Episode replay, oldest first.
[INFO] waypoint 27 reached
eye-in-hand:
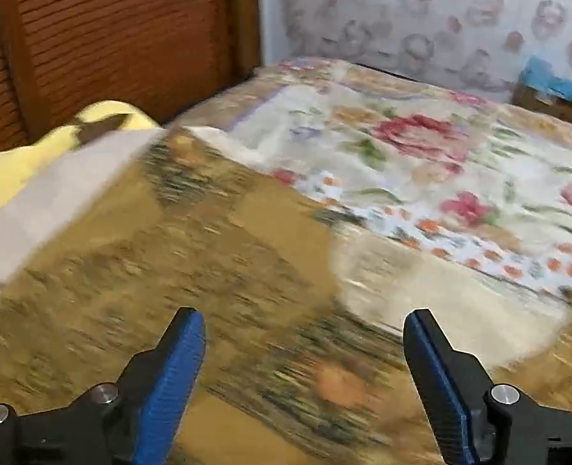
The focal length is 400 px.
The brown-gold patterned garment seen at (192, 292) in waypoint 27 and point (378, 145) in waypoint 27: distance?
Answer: Somewhere around 697 mm.
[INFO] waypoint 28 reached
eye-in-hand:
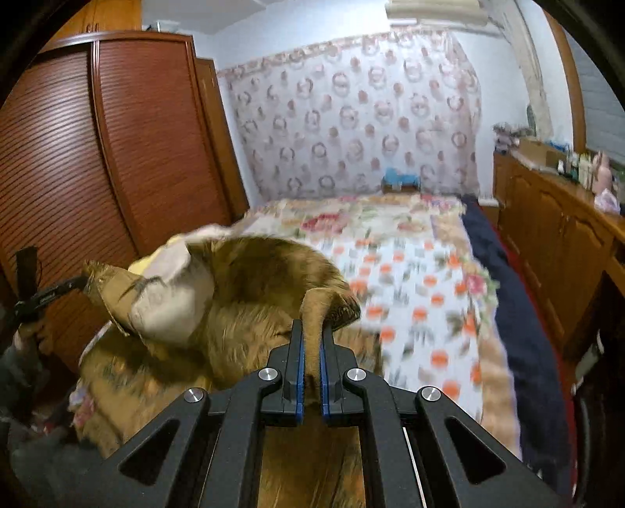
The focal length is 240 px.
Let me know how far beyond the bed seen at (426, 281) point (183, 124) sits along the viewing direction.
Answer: Estimated 698 mm.
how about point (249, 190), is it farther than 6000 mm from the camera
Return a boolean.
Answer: False
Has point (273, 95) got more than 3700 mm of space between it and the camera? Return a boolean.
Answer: False
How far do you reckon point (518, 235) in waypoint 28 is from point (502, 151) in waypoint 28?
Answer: My estimate is 694 mm.
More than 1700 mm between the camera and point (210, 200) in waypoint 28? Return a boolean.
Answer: False
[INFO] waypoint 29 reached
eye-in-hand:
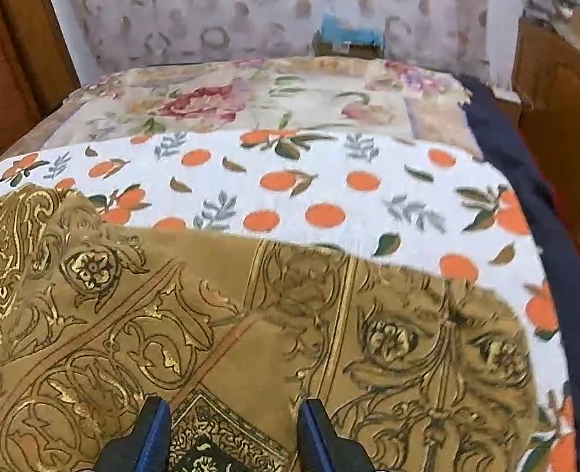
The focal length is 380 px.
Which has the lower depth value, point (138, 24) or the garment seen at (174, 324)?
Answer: The garment seen at (174, 324) is in front.
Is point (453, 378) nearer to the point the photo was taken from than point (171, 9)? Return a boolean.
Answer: True
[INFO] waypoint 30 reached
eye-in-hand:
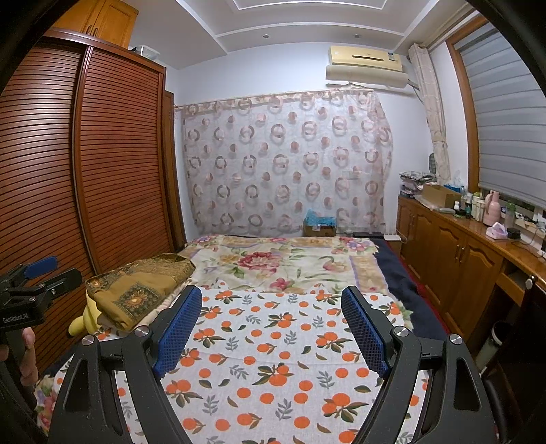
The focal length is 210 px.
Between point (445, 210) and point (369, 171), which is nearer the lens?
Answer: Point (445, 210) is closest.
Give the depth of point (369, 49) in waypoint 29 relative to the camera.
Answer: The camera is 1510 mm from point (369, 49) in waypoint 29.
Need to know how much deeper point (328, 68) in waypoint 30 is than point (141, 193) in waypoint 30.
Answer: Roughly 408 mm farther from the camera.
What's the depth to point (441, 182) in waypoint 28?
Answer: I'd estimate 1742 mm.
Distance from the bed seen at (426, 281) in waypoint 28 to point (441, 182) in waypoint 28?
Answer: Straight line: 1839 mm.
